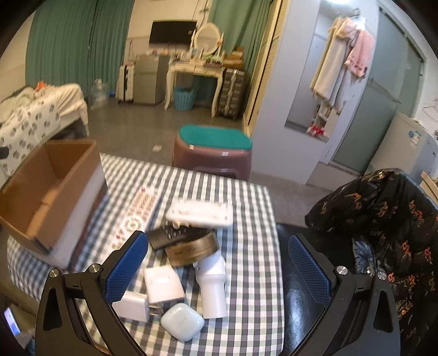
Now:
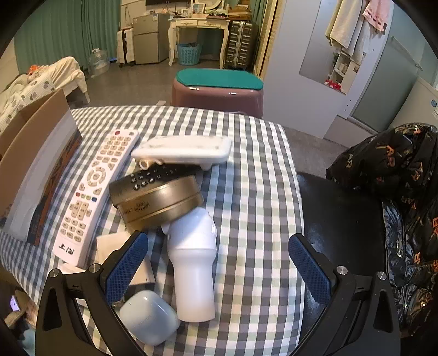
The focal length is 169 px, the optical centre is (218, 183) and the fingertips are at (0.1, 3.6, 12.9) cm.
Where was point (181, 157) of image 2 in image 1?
[202, 223]
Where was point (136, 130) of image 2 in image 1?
[157, 189]
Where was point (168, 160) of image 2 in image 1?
[193, 225]
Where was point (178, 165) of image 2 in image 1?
[200, 228]
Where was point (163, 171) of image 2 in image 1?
[188, 230]
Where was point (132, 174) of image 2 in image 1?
[163, 226]
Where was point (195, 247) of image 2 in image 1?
[215, 273]
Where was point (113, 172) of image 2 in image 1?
[147, 223]
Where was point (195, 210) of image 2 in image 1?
[213, 253]
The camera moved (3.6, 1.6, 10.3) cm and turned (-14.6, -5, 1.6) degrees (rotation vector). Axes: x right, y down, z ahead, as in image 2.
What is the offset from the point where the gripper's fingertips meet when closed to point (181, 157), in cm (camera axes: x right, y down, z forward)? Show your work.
Same point in image 1: (202, 223)
Lens distortion: small
Corrected for the turn = (202, 223) rotated by (14.6, 5, -1.6) degrees = (218, 179)
Shift in x = 218 - 181 = 37 px
Pixels from centre = 218 - 218 = 0 px
Depth = (focal length * move right - pixels from centre * move ahead) / shift = (169 * 3.6 - 0 * 10.3) / 37 = (608.4 - 0) / 37 = 608.4 / 37 = 16.4 cm
Right of the camera = (x - centre x) * depth / focal length = (181 - 218) * 16.4 / 169 = -3.6 cm
Down from the camera = (y - centre y) * depth / focal length = (157 - 183) * 16.4 / 169 = -2.5 cm
From the fingertips = (right, down, depth) - fingertips = (-3.6, -2.5, 16.4) - (0.1, 3.6, 12.9) = (-3.7, -6.1, 3.5) cm
If I closed now, would that point be between the fingertips? no
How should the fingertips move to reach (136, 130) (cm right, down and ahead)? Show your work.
Same point in image 1: (157, 189)
Lens distortion: too large to triangulate
Estimated depth ~ 23.6 cm
Right of the camera ~ -13.1 cm
Down from the camera ~ -8.5 cm
From the fingertips = (right, down, depth) - fingertips = (-13.1, -8.5, 23.6) - (0.1, 3.6, 12.9) = (-13.2, -12.1, 10.7) cm
If I closed now, would that point be between the fingertips? no
